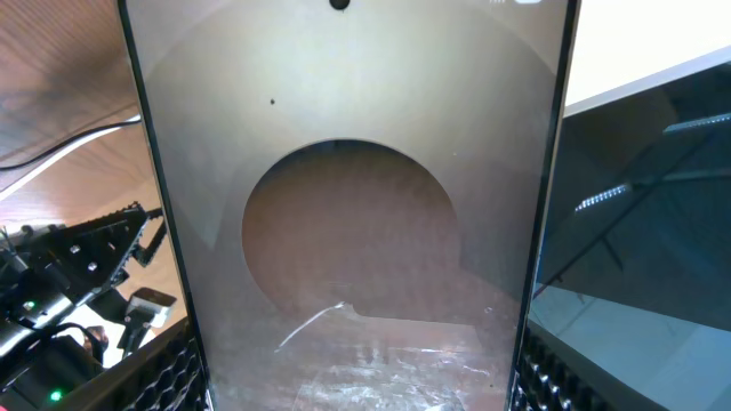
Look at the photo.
> Depth ordering question: the spot at (43, 126) in front of the spot at (316, 208) relative to the camera? Answer yes or no.
no
> Depth ordering question: the spot at (275, 29) in front of the spot at (91, 91) relative to the camera? Answer yes or no.
yes
> Distance of the spot at (249, 56) from the lens (inches)?
roughly 3 in
> Estimate, in the real 3D scene, the distance from the spot at (91, 91) to the spot at (335, 321). I need it in inches.
roughly 20 in
> At what distance from the camera does the spot at (335, 321) appear (inches)?
roughly 3 in
> what depth is the spot at (404, 50) at
I need it in inches.
roughly 3 in
